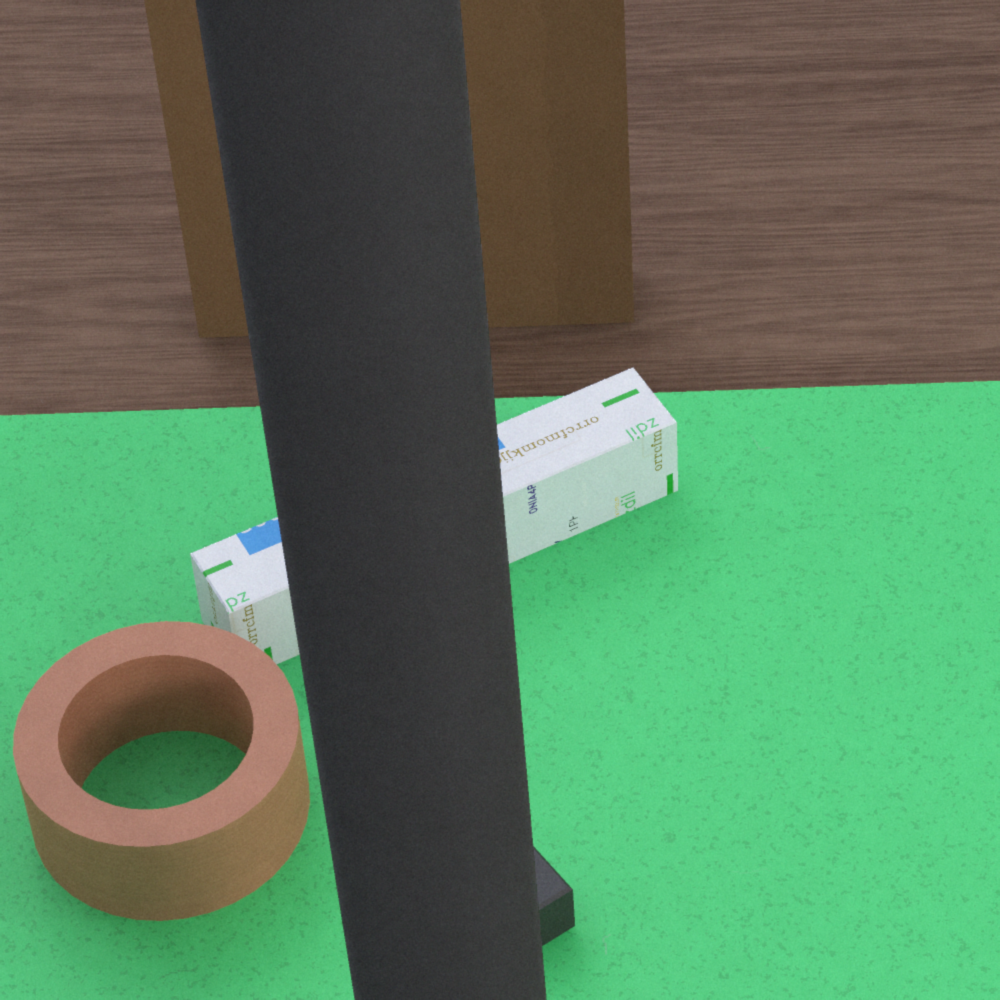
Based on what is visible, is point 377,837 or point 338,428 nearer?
point 338,428

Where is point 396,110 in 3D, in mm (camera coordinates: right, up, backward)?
(-22, 81, -734)

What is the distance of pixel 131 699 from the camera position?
1400 mm

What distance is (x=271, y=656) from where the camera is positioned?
1435 millimetres

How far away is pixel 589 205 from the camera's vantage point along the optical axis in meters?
2.750

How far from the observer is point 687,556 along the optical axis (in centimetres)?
146.9

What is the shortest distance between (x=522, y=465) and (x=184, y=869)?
231 mm

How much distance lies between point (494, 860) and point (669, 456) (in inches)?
21.86

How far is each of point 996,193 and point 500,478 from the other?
2.131 meters

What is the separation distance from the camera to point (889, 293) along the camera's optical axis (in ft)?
9.380

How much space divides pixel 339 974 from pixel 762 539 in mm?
273

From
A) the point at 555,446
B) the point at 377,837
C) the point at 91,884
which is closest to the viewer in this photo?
the point at 377,837

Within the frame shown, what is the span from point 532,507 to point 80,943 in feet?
0.859

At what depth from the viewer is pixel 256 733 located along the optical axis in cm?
135.6

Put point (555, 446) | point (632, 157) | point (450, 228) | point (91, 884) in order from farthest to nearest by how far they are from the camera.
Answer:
1. point (632, 157)
2. point (555, 446)
3. point (91, 884)
4. point (450, 228)

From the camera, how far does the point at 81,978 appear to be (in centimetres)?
134.1

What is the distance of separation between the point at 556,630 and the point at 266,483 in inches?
5.96

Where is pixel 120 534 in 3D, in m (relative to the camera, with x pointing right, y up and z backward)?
(-0.161, -0.015, -1.493)

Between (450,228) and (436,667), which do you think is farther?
(436,667)

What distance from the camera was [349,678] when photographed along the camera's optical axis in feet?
2.861

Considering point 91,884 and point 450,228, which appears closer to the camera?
point 450,228

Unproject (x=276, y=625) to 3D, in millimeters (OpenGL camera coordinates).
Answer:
(-90, -51, -1423)

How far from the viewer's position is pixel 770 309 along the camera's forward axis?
2.854 meters
